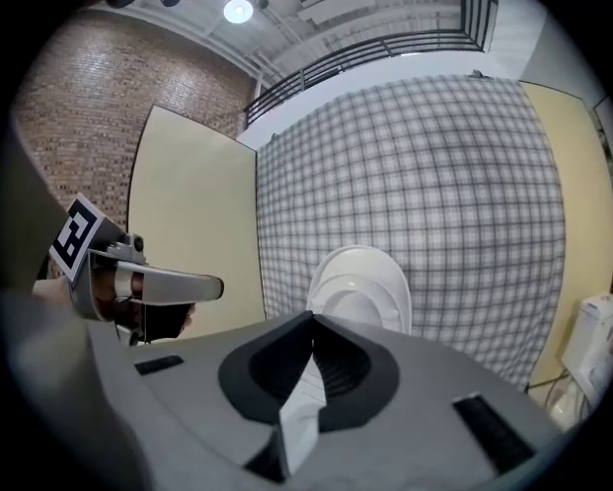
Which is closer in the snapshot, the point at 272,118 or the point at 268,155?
the point at 268,155

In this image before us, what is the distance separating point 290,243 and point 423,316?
76.7 cm

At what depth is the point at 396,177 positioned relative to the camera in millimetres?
498

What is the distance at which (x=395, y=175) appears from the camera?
0.498 meters

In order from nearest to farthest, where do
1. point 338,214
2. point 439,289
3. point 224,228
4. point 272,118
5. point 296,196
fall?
point 439,289, point 338,214, point 296,196, point 224,228, point 272,118

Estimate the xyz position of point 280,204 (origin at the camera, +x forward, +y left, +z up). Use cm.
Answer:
(92.6, 16.6, 26.6)

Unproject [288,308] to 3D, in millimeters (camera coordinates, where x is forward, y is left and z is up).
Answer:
(957, 120, -425)

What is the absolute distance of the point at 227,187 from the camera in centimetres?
95.9

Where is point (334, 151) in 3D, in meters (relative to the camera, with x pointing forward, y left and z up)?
(0.654, -0.135, 0.466)

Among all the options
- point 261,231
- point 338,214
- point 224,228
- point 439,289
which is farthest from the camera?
point 261,231

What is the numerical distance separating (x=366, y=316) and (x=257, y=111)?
321.6cm

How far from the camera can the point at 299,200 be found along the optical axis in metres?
0.821

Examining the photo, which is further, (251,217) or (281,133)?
(251,217)

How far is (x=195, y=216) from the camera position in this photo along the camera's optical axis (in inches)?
31.15

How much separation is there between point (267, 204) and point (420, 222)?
0.925 meters

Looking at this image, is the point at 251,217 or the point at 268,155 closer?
the point at 268,155

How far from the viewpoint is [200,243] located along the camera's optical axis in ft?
2.693

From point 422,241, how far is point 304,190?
62.6cm

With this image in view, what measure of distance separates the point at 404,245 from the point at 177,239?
1138 mm

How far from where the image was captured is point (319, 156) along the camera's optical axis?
2.331 feet

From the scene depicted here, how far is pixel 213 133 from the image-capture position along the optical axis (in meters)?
0.812

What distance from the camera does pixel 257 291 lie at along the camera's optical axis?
1.188m

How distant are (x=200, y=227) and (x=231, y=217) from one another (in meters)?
0.234
